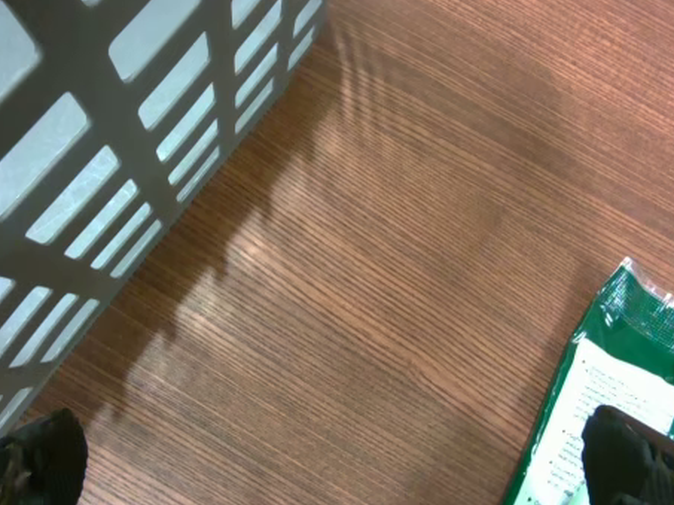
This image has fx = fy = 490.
Q1. Determine the left-right offset of the grey basket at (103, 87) from the fingertips. [meters] No need to be exact.
A1. Left by 0.05 m

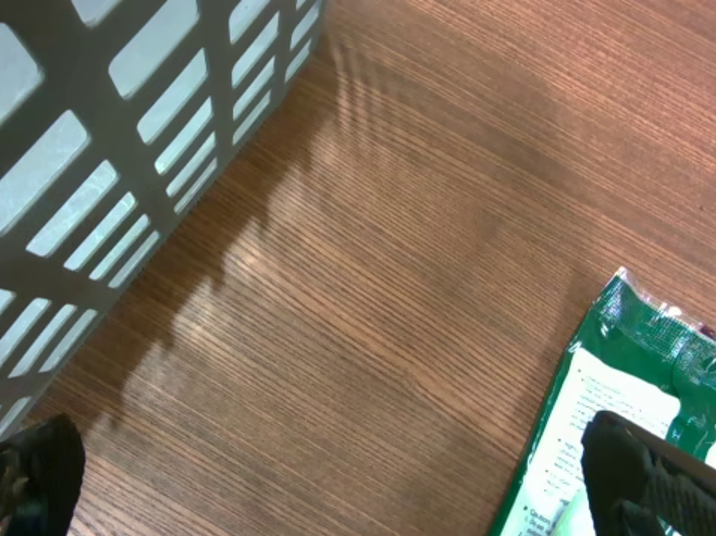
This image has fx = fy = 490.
Q2. Determine the left-right offset of the green packet from the fingertips. [meters] No need to be exact.
A2. Right by 0.15 m

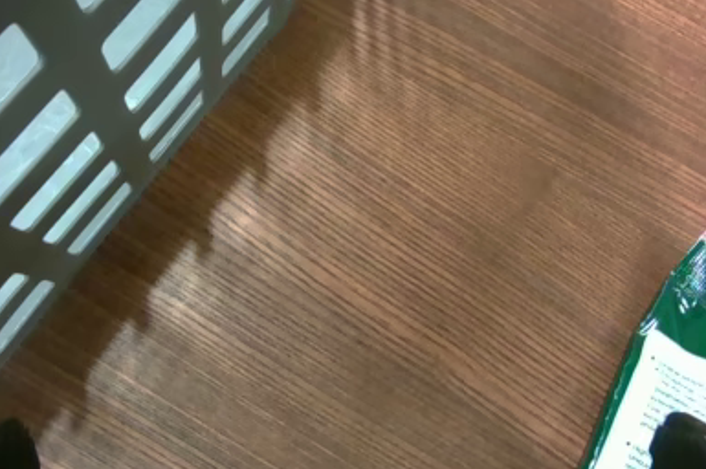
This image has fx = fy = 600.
Q3. Determine the left-right offset of the grey basket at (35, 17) from the fingertips. [meters] No need to be exact.
A3. Left by 0.05 m

